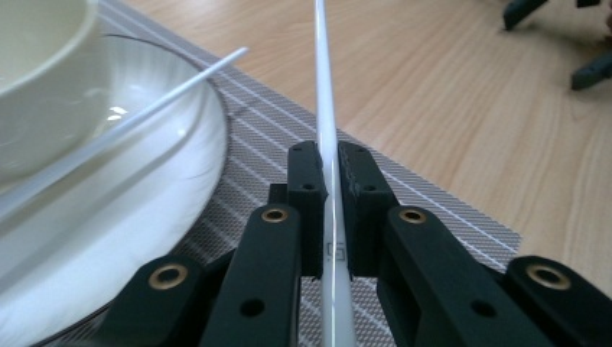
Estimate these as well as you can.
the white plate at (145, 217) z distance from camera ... 0.151 m
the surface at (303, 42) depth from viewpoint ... 0.265 m
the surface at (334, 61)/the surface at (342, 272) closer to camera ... the surface at (342, 272)
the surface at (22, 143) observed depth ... 0.114 m
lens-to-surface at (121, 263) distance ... 0.136 m
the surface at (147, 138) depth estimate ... 0.180 m
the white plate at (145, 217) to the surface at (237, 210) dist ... 0.044 m
